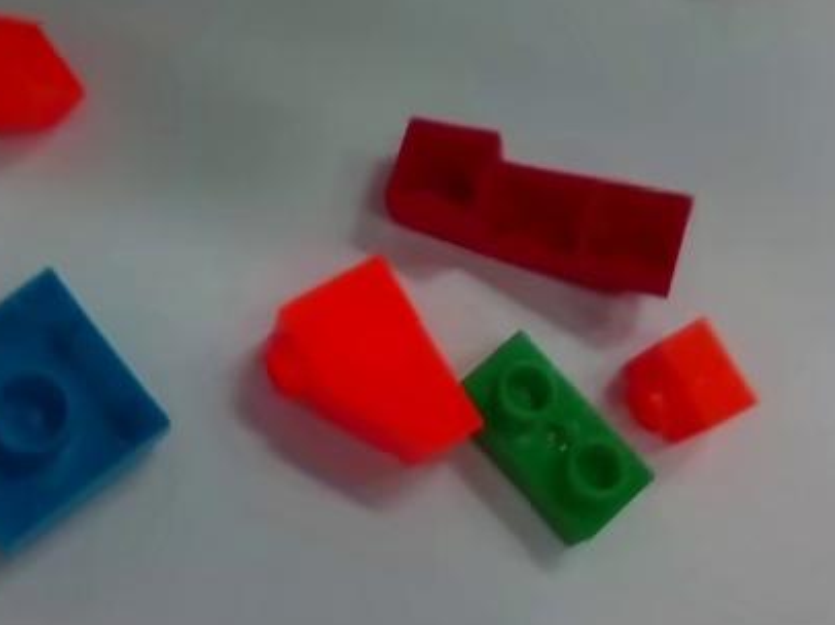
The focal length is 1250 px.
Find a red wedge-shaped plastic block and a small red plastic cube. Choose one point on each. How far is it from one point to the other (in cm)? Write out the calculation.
Red wedge-shaped plastic block: at (603, 235), depth ≈ 21.2 cm
Small red plastic cube: at (23, 87), depth ≈ 20.6 cm
Difference in the image plane ≈ 10.0 cm
Depth difference = 21.2 − 20.6 = 0.6 cm
Distance = √(difference in the image plane² + depth difference²) = √(10.0² + 0.6²) = 10.0 cm
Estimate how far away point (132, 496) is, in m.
0.205
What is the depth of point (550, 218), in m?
0.214
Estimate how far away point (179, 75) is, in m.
0.226
